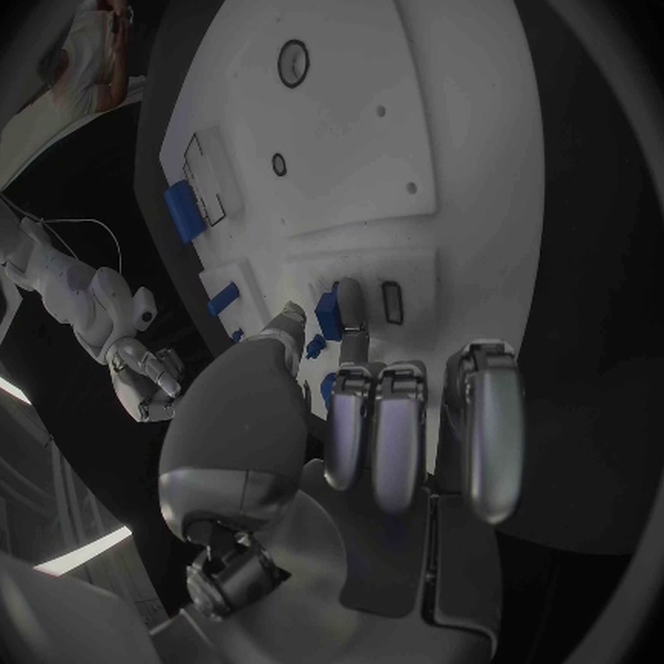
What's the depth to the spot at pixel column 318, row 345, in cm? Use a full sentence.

The distance between the lens and the spot at pixel column 318, row 345 is 19.4 cm.

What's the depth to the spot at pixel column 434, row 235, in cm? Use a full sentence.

The distance between the lens and the spot at pixel column 434, row 235 is 9.5 cm.

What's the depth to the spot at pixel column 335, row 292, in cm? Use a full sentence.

The distance between the lens and the spot at pixel column 335, row 292 is 13.2 cm.

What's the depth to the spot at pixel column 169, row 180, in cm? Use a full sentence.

The distance between the lens and the spot at pixel column 169, row 180 is 22.0 cm.

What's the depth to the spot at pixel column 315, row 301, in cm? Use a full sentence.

The distance between the lens and the spot at pixel column 315, row 301 is 16.3 cm.

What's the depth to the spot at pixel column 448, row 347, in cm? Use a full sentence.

The distance between the lens and the spot at pixel column 448, row 347 is 12.1 cm.

